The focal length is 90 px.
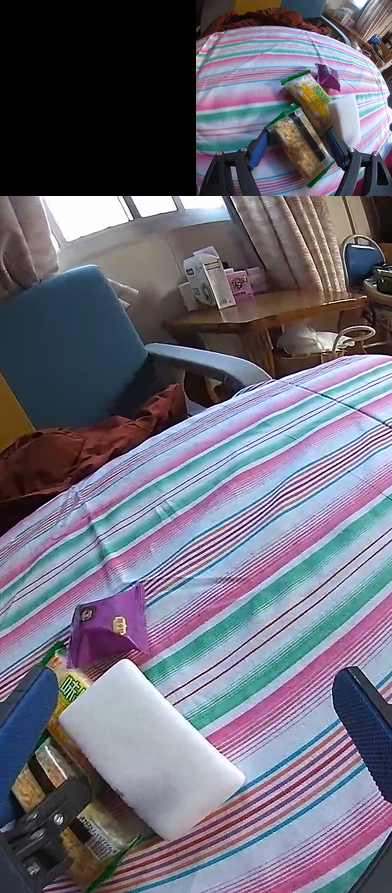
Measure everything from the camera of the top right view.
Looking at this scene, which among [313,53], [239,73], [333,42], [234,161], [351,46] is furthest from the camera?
[351,46]

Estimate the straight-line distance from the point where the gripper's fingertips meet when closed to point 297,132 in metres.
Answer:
0.021

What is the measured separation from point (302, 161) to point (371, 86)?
36.2 cm

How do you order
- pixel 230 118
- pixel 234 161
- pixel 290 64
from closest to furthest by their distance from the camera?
pixel 234 161, pixel 230 118, pixel 290 64

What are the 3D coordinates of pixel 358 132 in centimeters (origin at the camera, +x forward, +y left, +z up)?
(12.8, -11.6, -6.0)

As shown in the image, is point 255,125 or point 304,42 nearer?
point 255,125

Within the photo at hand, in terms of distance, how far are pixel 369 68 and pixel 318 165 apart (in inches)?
19.46

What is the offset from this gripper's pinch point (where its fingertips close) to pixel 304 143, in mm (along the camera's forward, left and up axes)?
(-25, -8, -10)

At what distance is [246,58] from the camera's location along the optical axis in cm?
16.0

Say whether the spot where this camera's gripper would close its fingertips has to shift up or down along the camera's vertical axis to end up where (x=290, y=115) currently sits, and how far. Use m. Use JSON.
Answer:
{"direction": "up", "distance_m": 0.024}

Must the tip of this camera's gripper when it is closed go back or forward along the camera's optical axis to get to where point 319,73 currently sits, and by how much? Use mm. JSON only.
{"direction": "forward", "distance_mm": 39}

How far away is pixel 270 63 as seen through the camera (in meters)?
0.170

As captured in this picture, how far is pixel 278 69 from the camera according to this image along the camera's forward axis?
0.555ft

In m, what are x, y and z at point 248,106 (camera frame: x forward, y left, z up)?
(0.125, 0.067, -0.012)

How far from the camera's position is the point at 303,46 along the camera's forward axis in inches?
8.83

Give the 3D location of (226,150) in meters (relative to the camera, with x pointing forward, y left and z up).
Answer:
(0.087, 0.095, -0.069)

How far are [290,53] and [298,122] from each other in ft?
0.517

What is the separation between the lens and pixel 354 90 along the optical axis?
0.690ft

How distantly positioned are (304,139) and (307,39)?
0.282 m

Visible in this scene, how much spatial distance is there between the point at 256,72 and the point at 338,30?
2.198ft

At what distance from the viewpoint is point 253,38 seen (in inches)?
7.64

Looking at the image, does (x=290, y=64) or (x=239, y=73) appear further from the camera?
(x=290, y=64)

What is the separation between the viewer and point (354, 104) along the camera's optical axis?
0.430ft

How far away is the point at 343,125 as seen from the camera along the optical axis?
0.114m

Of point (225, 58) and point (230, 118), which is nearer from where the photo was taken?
point (230, 118)

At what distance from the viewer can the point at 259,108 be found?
12.9cm
